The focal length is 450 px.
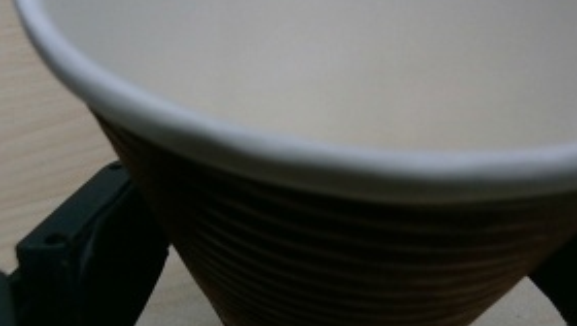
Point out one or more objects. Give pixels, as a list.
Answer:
- cup (361, 151)

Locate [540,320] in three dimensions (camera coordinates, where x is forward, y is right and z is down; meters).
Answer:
(0.134, 0.076, 0.048)

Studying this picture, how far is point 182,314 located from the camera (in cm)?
13.7

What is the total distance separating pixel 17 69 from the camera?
221mm

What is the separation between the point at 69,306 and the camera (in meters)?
0.067

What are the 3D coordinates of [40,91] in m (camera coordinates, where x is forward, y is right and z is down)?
(0.209, -0.115, -0.033)

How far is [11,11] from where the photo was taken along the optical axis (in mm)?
259

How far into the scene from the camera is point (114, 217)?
76mm

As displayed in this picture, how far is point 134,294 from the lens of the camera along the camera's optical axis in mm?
84

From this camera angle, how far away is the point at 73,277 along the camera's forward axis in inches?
2.60

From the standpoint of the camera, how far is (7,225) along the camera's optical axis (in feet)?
0.522

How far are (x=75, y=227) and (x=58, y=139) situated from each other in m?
0.136
